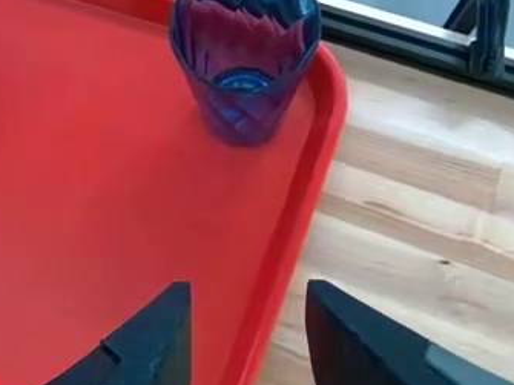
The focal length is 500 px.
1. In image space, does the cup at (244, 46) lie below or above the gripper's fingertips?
Above
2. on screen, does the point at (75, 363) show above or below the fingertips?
Below
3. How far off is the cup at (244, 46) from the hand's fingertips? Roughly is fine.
Approximately 12 inches
